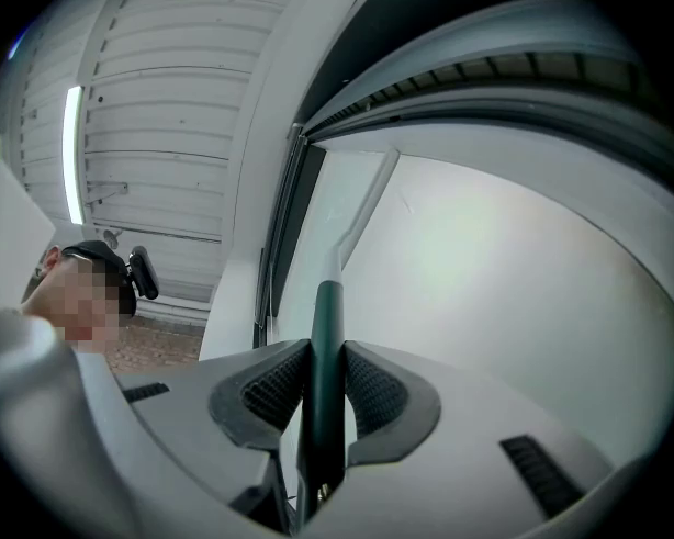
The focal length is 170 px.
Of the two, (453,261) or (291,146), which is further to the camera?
(291,146)

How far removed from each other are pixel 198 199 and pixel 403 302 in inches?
68.91

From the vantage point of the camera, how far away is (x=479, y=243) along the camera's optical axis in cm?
9.9

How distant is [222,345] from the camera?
2.112 ft

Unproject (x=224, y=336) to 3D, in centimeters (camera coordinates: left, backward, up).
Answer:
(54.1, -68.1, -33.1)

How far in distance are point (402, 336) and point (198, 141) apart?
68.34 inches

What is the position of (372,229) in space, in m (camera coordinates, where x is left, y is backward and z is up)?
(-0.044, -0.198, 0.048)

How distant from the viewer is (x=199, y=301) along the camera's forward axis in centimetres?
141.7

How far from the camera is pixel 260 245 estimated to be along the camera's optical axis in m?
1.334

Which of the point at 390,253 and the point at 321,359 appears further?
the point at 390,253

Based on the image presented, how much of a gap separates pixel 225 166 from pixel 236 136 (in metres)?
0.335

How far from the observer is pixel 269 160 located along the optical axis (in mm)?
956

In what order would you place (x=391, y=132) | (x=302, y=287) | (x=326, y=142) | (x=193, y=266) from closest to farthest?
(x=391, y=132), (x=326, y=142), (x=302, y=287), (x=193, y=266)

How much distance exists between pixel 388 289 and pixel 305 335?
11.84 inches

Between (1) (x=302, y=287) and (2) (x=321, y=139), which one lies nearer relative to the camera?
(2) (x=321, y=139)

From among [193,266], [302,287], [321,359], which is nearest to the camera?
[321,359]

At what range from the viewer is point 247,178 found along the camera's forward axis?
100.2 centimetres

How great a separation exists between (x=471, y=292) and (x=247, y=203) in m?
1.374

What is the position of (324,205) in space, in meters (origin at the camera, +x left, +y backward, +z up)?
(0.030, -0.386, 0.155)

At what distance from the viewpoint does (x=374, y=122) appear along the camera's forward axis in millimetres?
118

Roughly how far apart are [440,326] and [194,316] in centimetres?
213.1

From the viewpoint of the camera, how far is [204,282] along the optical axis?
1645 millimetres

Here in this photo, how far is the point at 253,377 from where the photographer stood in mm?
57
